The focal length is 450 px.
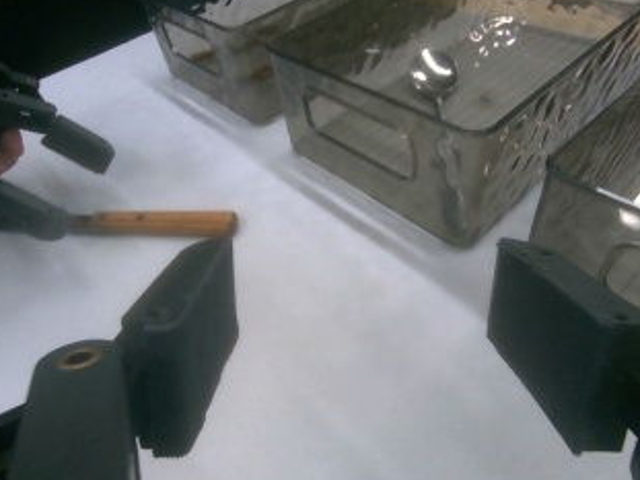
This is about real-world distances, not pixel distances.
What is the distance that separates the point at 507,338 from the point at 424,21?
13.53 inches

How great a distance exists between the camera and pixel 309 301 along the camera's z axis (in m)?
0.232

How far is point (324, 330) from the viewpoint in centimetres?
21.9

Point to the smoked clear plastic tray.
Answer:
(608,211)

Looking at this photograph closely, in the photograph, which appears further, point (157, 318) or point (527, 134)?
point (527, 134)

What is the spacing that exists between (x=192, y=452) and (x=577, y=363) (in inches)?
6.49

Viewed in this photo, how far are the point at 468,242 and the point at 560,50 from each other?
0.231 metres

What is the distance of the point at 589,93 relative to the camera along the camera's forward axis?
0.241 meters

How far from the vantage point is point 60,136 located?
0.282 m

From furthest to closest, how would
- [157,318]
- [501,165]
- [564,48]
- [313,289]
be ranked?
[564,48], [313,289], [501,165], [157,318]

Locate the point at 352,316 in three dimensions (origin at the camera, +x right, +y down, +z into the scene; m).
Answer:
(0.016, 0.038, 0.223)

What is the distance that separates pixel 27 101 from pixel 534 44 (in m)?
0.381

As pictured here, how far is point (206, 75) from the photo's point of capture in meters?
0.358

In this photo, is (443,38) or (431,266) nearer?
(431,266)

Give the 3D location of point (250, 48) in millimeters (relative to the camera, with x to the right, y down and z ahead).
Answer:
(-48, -131, 304)

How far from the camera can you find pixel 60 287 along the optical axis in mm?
261

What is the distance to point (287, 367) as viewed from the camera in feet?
0.685

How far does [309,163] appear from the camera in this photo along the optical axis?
1.011 feet
